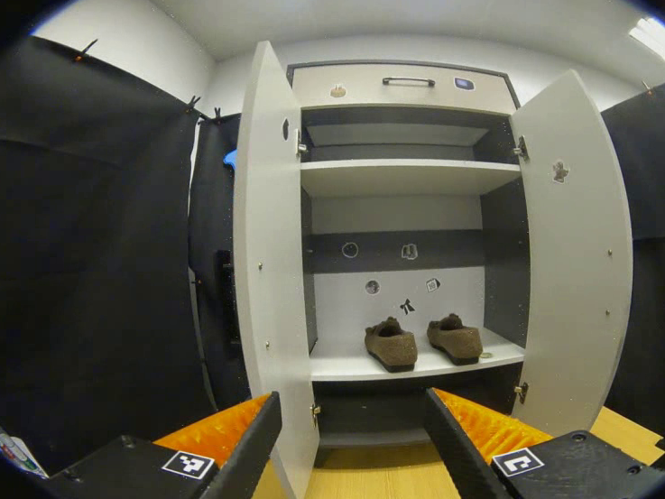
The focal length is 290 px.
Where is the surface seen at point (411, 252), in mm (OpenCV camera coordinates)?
(227, 7, 802)

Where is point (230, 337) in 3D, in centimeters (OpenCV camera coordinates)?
(-40.8, 38.3, 103.9)

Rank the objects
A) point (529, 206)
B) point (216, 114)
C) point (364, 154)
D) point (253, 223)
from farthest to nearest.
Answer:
1. point (216, 114)
2. point (364, 154)
3. point (529, 206)
4. point (253, 223)

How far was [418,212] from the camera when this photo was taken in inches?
31.79

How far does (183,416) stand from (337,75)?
1.340 meters

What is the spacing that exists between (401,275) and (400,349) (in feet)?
1.052

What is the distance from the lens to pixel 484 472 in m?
0.057

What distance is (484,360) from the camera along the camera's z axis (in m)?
0.500

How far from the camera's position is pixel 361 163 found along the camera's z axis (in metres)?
0.534

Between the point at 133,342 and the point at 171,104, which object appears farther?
the point at 171,104

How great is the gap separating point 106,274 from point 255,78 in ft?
2.501

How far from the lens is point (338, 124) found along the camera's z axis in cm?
64.0

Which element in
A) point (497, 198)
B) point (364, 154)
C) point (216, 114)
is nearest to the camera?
point (497, 198)

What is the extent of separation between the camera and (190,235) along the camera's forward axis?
41.61 inches

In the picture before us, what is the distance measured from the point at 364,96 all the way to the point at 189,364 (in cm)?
114.5

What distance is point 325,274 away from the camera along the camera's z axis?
2.669 ft

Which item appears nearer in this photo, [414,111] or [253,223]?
[253,223]

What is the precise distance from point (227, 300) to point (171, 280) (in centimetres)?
23.7

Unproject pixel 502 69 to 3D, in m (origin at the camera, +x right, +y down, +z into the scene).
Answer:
(1.022, -1.327, 1.239)

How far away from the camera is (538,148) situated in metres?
0.422

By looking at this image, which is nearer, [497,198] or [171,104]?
[497,198]

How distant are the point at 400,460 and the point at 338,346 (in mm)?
387

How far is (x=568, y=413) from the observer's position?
11.36 inches
